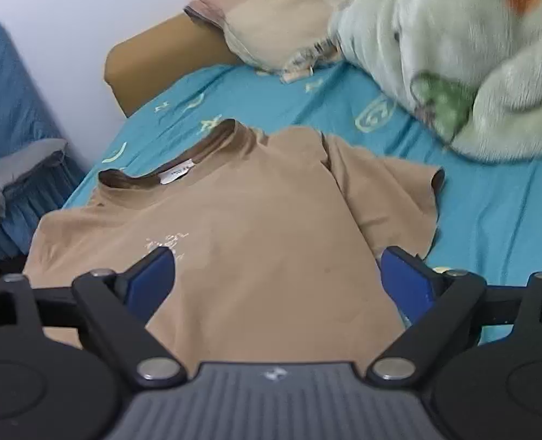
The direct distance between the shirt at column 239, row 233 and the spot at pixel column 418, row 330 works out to 330 mm.
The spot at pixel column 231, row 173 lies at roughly 496 mm from the camera.
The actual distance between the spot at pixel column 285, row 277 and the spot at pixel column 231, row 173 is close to 202 mm.
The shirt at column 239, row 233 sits 395 mm from the camera.
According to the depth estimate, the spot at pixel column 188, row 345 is 300 mm from the camera.
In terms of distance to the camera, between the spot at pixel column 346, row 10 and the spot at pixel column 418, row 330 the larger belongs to the spot at pixel column 346, row 10.
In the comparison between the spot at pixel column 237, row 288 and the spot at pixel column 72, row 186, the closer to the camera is the spot at pixel column 237, row 288.
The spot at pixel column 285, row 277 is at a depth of 334 mm.
